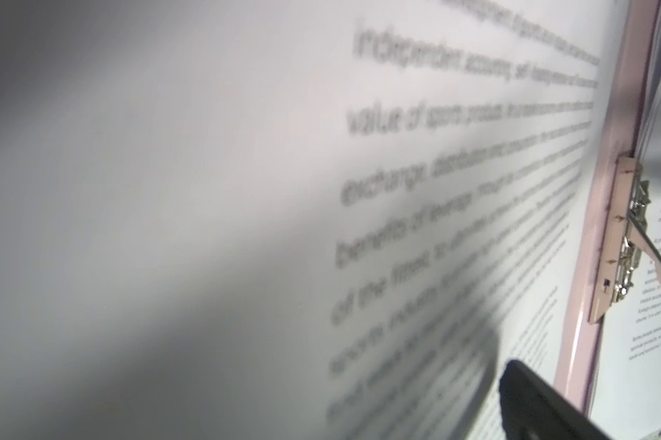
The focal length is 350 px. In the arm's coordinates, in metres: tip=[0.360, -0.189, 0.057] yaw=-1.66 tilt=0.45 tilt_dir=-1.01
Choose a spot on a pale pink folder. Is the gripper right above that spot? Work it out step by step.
Pale pink folder: pixel (581, 333)
Going straight down, the gripper lands at: (282, 305)
Error right in the picture ≈ 0.180 m
Error up in the picture ≈ -0.056 m
Picture right, in the arm's axes = (cos(yaw), sin(yaw)) = (cos(-1.66), sin(-1.66)) = (-0.089, -0.996)
Picture up, in the arm's axes = (-sin(yaw), cos(yaw)) = (0.996, -0.089)
Move = error right * picture right + error up * picture up = 0.180 * (-0.089, -0.996) + (-0.056) * (0.996, -0.089) = (-0.072, -0.174) m
Target = tip + move = (0.360, -0.189) + (-0.072, -0.174) = (0.288, -0.363) m
Distance to move = sqrt((-0.072)^2 + (-0.174)^2) = 0.188 m
Lined up (within 0.02 m)? 0.188 >= 0.02, so no
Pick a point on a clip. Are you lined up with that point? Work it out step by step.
Clip: pixel (626, 240)
Going straight down, the gripper lands at: (282, 305)
Error right in the picture ≈ 0.205 m
Error up in the picture ≈ -0.004 m
Picture right, in the arm's axes = (cos(yaw), sin(yaw)) = (cos(-1.66), sin(-1.66)) = (-0.089, -0.996)
Picture up, in the arm's axes = (-sin(yaw), cos(yaw)) = (0.996, -0.089)
Move = error right * picture right + error up * picture up = 0.205 * (-0.089, -0.996) + (-0.004) * (0.996, -0.089) = (-0.022, -0.204) m
Target = tip + move = (0.360, -0.189) + (-0.022, -0.204) = (0.338, -0.393) m
Distance to move = sqrt((-0.022)^2 + (-0.204)^2) = 0.205 m
Lined up (within 0.02 m)? 0.205 >= 0.02, so no
